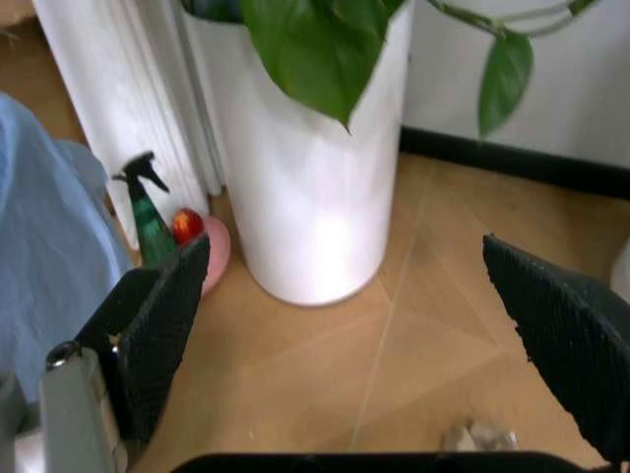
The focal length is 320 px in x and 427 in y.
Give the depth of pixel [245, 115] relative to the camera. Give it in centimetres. 46.7 cm
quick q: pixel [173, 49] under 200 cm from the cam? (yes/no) yes
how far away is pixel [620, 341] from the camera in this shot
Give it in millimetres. 69 mm
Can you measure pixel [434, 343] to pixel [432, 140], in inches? 19.2 in
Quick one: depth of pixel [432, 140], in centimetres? 90.6 cm
